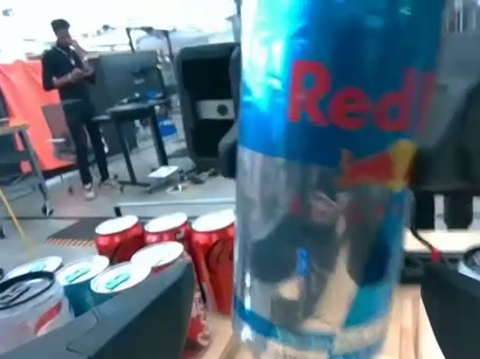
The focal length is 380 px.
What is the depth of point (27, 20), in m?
4.646
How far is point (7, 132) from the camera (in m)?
3.495
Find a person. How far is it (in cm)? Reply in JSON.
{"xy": [74, 70], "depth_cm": 361.4}
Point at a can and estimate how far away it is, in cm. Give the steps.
Pixel: (324, 188)
Opposite edges: (236, 184), (409, 189)
Size in pixels = √((409 − 236)² + (189 − 184)²) = 173 px
Actual size ≈ 4.3 cm
Depth = focal length × actual size / size in pixels = 380 × 4.3 / 173 = 9.4 cm
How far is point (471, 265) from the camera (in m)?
0.319
